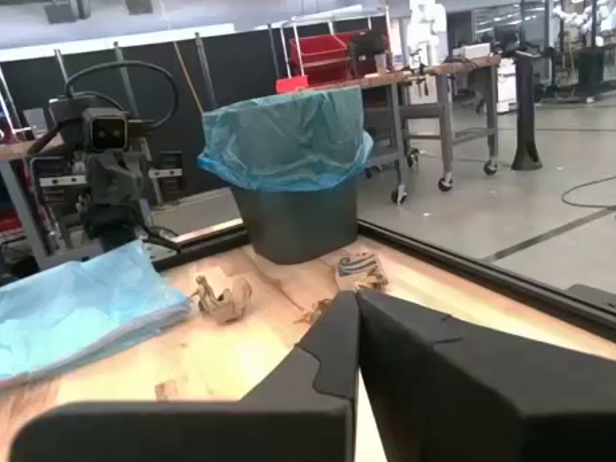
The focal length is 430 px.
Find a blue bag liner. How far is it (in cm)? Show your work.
Position in the image: (288, 141)
Opposite edges: (203, 153), (368, 134)
Size in the image = sqrt((368 - 203)^2 + (153 - 134)^2) = 166 px
Real size ≈ 23.9 cm
Distance = focal length * real size / size in the image = 430 * 23.9 / 166 = 61.9 cm
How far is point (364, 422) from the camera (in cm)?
8.7
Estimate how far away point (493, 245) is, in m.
2.43
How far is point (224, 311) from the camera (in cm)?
52.4
